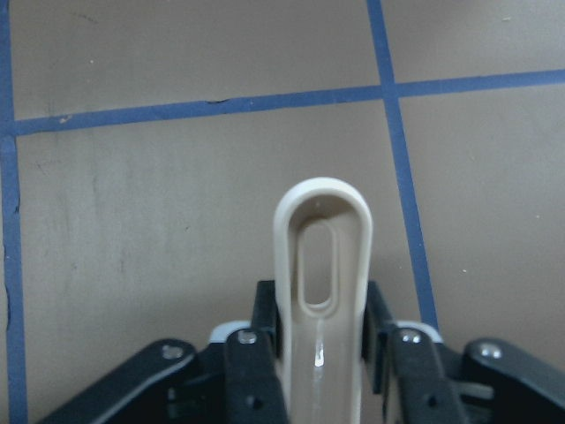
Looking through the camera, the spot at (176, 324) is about 9.0 inches away.
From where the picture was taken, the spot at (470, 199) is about 9.9 inches away.
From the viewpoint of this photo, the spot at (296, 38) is 10.4 inches away.
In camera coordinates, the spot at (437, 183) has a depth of 9.9 inches.
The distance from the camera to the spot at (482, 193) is 10.0 inches.
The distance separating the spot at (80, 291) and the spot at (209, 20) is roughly 7.2 inches.
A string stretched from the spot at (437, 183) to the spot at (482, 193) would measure 1.1 inches.
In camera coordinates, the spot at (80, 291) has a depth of 9.1 inches.
